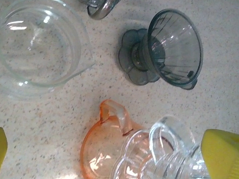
**51 cm forward along the gripper axis — would that still leave it short of the grey dripper at pixel (174, 46)?**
nope

**Which way, and how far, should the hand shift sideways to be centered on the grey dripper at pixel (174, 46)?**
right: 11.0 cm

